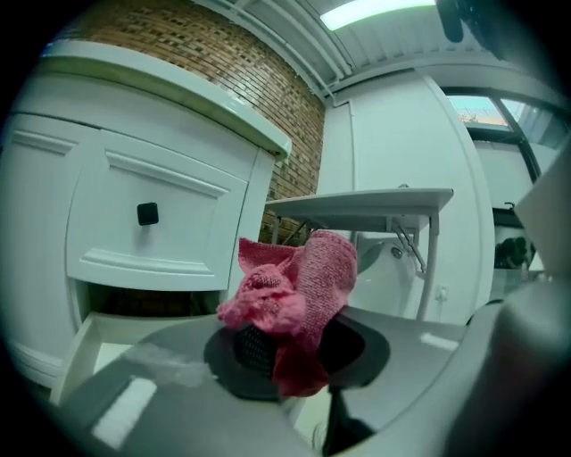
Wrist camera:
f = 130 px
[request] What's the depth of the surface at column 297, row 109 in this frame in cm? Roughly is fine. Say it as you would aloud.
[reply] One hundred seven centimetres
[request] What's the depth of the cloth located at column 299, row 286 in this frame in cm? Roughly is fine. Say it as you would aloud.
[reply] Seven centimetres
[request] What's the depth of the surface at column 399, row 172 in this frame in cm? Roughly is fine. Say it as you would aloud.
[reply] Eighty-three centimetres
